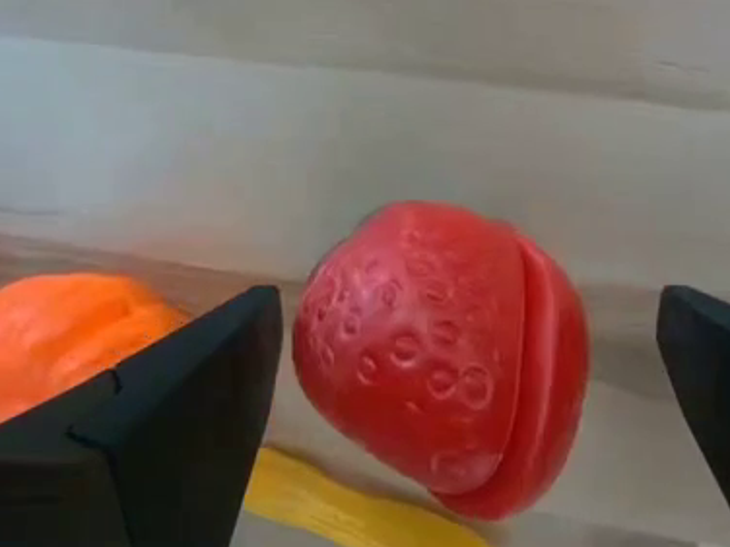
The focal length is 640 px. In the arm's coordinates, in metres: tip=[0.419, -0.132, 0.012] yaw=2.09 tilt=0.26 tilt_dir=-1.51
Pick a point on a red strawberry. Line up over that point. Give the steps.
Red strawberry: at (441, 352)
Going straight down, the gripper lands at: (491, 313)
Gap right in the image ~ -0.004 m
Gap up in the image ~ 0.003 m
Image right, in the arm's axes = (cos(yaw), sin(yaw)) = (cos(2.09), sin(2.09)) = (-0.496, 0.868)
Image up, in the arm's axes = (-sin(yaw), cos(yaw)) = (-0.868, -0.496)
Move = gap right * image right + gap up * image up = -0.004 * (-0.496, 0.868) + 0.003 * (-0.868, -0.496) = (-0.001, -0.005) m
New position = tip + move = (0.419, -0.132) + (-0.001, -0.005) = (0.418, -0.137) m
Distance to move = sqrt((-0.001)**2 + (-0.005)**2) = 0.005 m
Lined up already (within 0.02 m)? 0.005 < 0.02, so yes
